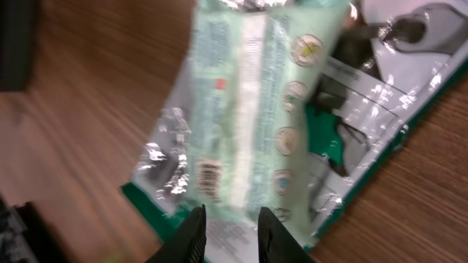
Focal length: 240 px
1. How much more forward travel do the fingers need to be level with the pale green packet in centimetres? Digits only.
3.9
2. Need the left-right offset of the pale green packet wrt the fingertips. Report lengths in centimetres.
right: 1.3
